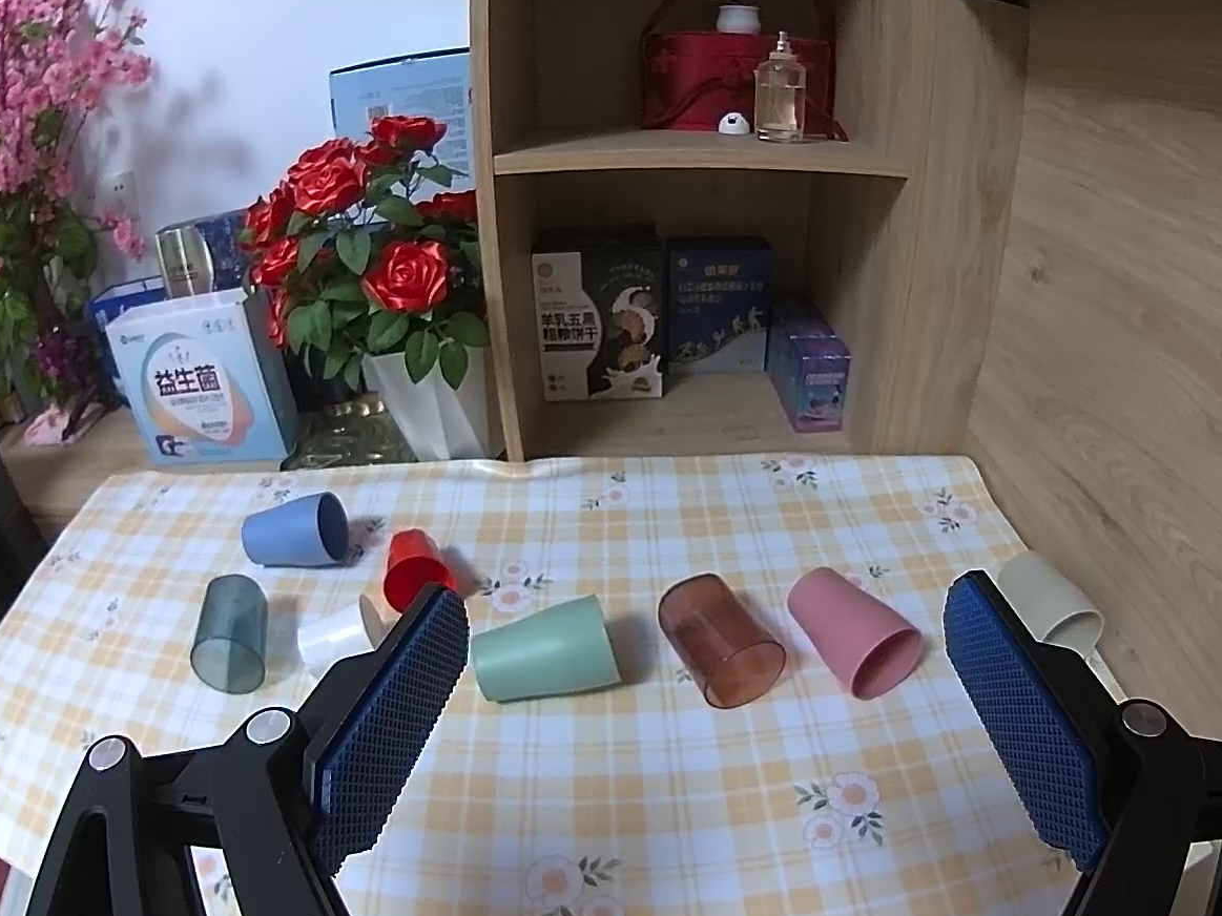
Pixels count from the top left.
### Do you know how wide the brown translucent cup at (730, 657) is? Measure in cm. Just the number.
6.3

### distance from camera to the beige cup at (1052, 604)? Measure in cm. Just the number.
47.7

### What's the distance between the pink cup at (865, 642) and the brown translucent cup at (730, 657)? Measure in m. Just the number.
0.103

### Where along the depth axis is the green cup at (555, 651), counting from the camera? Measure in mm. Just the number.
448

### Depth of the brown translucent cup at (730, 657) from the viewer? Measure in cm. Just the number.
43.9

